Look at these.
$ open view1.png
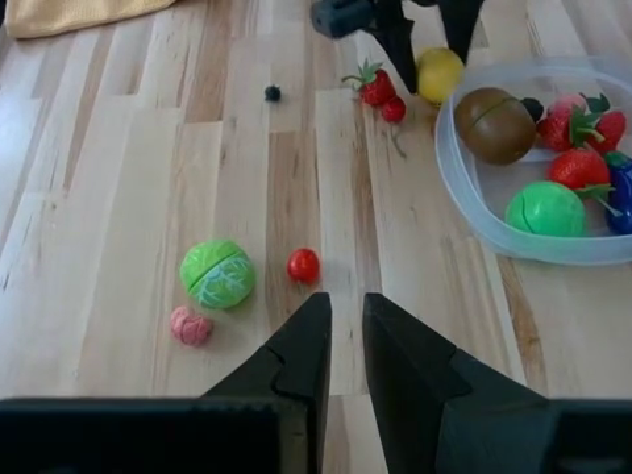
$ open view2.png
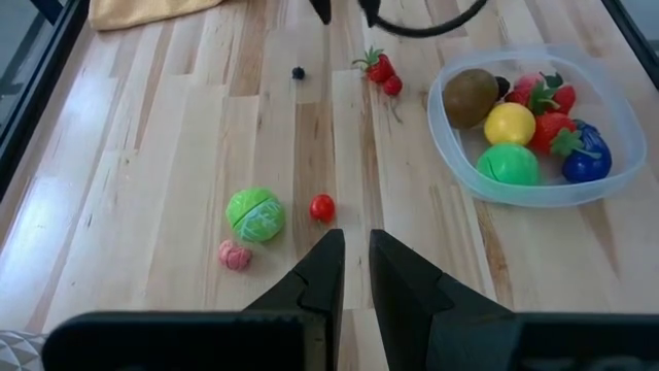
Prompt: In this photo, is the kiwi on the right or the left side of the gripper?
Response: Right

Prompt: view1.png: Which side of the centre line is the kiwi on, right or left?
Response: Right

